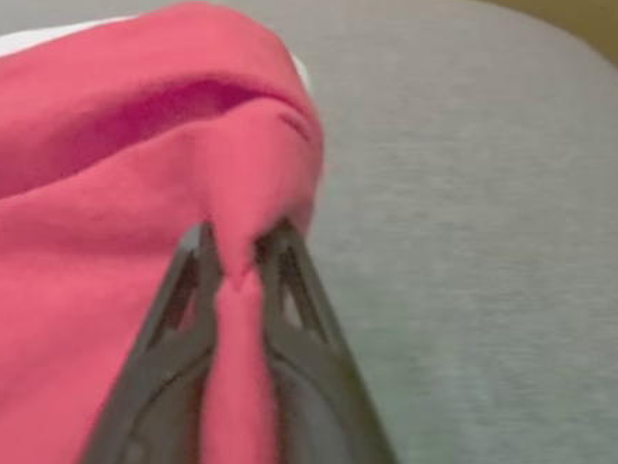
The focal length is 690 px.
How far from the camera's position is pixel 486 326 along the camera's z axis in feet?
0.698

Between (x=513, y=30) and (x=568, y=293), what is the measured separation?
17.1 cm

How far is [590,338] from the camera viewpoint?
220mm

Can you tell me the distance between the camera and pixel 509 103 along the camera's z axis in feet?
0.973

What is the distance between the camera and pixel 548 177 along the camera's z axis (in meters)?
0.268

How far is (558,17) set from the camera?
42.8 centimetres

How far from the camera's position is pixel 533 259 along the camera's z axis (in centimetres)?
23.6

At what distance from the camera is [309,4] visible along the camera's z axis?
32.4cm

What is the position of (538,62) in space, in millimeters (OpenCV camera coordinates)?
(106, -79, 330)

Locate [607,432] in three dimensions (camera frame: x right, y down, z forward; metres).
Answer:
(0.080, 0.054, 0.199)

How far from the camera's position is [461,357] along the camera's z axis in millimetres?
203

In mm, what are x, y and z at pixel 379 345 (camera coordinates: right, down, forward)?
(19, 31, 200)

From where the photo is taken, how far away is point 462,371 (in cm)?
20.1

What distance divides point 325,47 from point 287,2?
4.2cm
